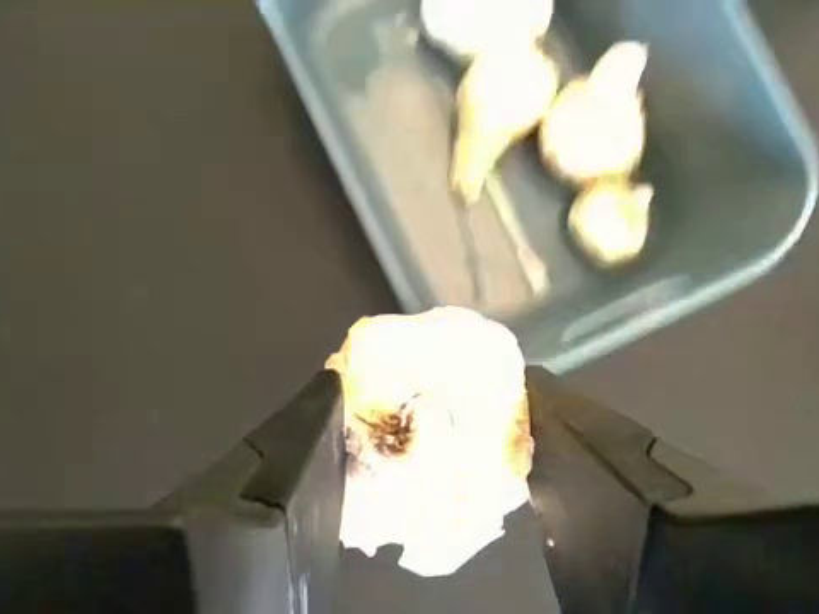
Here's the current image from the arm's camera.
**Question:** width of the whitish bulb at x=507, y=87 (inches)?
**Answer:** 1.4 in

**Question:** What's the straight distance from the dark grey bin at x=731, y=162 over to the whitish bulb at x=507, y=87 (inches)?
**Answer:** 3.5 in

